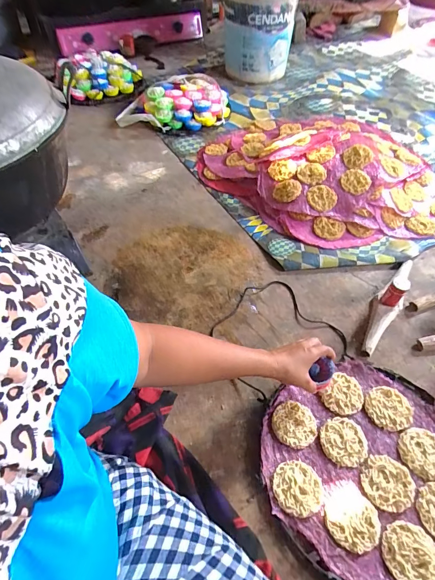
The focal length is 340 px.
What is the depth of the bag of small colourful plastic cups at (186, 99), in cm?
128.6
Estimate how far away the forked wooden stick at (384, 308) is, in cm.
73.7
